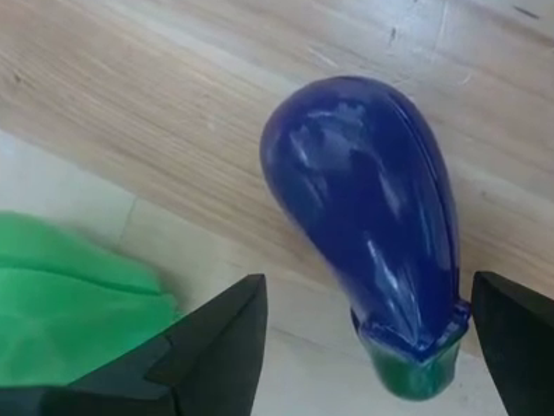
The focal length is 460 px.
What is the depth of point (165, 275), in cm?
12.4
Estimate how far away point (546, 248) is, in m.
0.11
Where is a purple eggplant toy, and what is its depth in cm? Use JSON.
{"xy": [367, 230], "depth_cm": 8.5}
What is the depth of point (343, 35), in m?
0.11
